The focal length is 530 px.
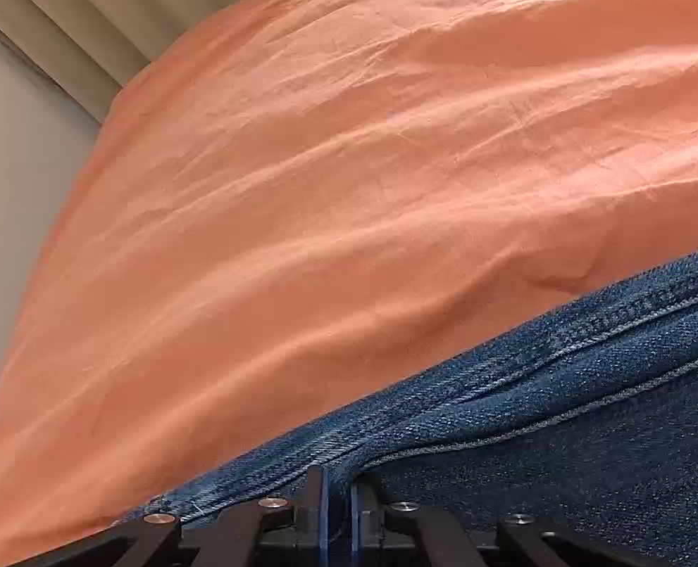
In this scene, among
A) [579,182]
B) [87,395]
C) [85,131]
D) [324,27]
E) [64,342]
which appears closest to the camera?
[579,182]

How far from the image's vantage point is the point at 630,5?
0.269 meters

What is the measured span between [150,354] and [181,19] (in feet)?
4.209

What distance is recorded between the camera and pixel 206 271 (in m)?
0.305

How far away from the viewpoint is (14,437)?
331 mm

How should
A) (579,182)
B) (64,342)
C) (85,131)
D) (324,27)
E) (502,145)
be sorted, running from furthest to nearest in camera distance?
1. (85,131)
2. (324,27)
3. (64,342)
4. (502,145)
5. (579,182)

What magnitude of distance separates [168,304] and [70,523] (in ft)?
0.469

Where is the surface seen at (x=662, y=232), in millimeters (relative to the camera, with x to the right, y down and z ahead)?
(116, -23, 172)

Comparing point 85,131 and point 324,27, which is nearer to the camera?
point 324,27

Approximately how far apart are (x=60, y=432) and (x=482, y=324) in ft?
0.892

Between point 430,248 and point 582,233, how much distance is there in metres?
0.065

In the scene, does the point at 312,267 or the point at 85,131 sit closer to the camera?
the point at 312,267

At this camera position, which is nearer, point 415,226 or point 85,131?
point 415,226

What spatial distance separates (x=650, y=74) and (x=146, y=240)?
0.351m

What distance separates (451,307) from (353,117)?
17.8 cm

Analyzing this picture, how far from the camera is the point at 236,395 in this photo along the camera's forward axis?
0.228 m

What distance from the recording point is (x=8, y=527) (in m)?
0.276

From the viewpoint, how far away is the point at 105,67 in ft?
4.358

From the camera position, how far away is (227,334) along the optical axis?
10.26 inches

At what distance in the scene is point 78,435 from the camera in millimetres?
282

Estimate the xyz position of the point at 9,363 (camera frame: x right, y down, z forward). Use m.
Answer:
(-0.329, 0.066, 0.429)

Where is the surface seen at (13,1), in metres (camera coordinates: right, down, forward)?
(-0.938, -0.853, 1.119)

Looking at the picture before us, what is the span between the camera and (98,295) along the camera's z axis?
0.374 meters
